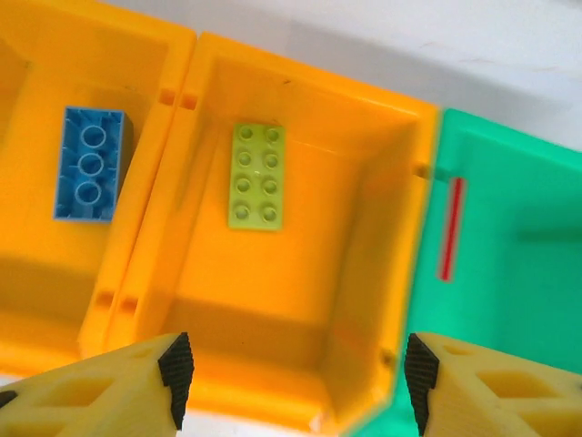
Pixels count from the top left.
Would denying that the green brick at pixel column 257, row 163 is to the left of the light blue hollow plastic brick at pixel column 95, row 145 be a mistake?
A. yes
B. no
B
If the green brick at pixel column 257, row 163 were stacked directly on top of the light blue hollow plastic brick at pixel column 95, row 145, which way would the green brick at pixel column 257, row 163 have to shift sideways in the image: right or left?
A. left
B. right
A
